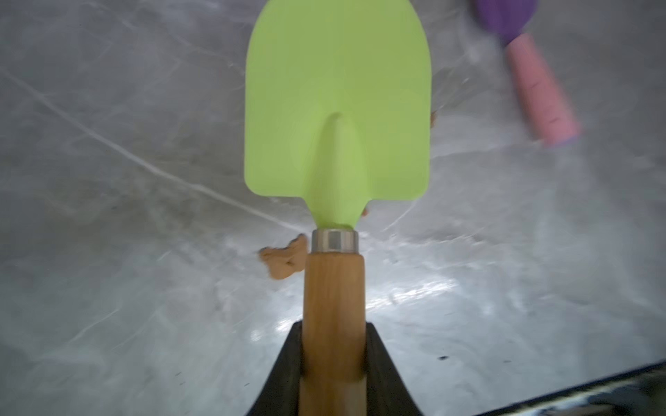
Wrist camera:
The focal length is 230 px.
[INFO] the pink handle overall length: 100mm.
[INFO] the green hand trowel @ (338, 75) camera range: 93mm.
